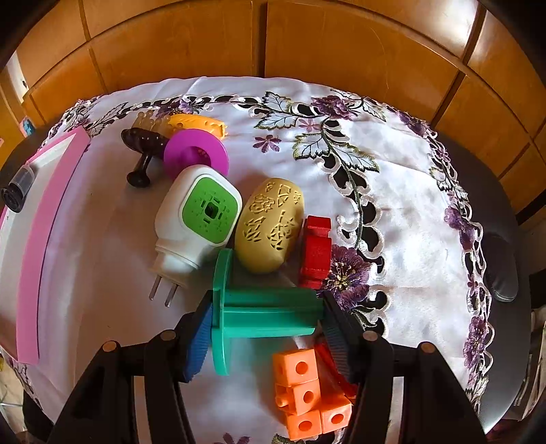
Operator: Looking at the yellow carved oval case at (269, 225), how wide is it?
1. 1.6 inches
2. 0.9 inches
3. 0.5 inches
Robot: 1
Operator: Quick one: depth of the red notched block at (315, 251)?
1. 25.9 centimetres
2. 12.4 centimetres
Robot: 2
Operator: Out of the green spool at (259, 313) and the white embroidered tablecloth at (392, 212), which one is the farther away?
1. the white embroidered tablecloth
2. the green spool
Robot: 1
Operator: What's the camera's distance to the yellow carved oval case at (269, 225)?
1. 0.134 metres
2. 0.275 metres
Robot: 1
